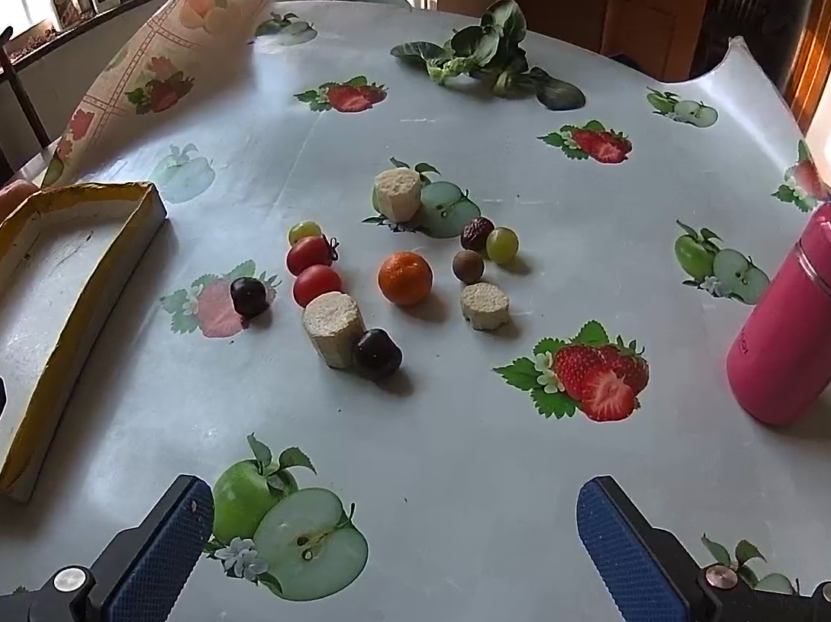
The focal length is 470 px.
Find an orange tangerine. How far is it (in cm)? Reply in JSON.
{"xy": [406, 278], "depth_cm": 29.3}
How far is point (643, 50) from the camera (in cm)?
171.4
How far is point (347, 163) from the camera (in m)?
0.393
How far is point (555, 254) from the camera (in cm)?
32.8
